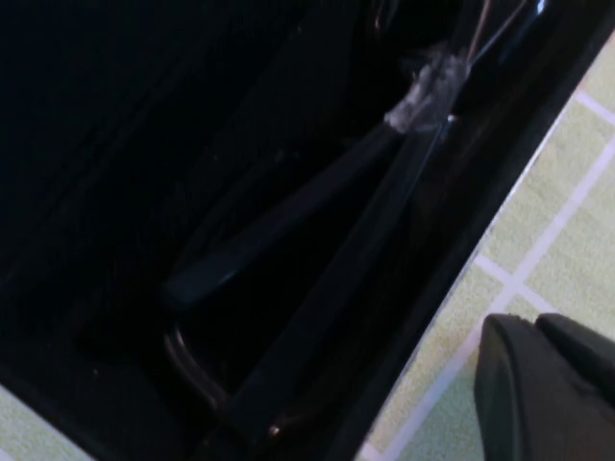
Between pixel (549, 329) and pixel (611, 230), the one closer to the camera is pixel (549, 329).
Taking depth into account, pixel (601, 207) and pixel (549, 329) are 4 cm apart.
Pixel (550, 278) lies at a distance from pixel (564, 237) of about 1 cm.
